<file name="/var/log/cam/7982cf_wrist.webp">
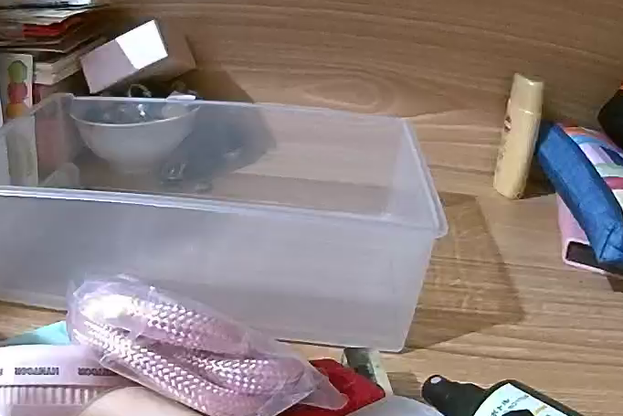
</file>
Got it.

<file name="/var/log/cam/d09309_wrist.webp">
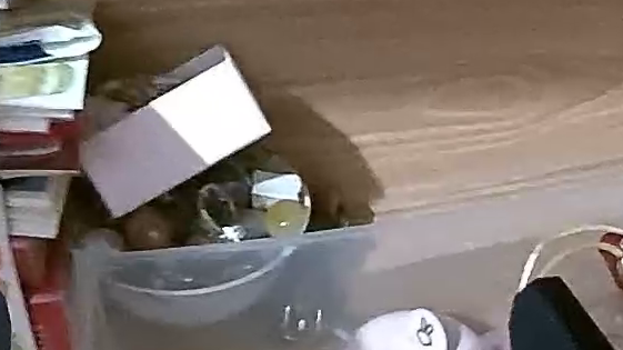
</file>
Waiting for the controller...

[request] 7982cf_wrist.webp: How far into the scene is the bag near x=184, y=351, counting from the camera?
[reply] 17.0 cm
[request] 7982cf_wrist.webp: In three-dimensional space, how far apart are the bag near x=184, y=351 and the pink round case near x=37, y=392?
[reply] 5.3 cm
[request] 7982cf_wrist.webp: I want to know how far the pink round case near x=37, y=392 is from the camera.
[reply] 17.4 cm
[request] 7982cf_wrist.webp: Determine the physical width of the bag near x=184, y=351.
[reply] 3.0 cm
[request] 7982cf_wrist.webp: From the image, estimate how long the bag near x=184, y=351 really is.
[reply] 8.2 cm
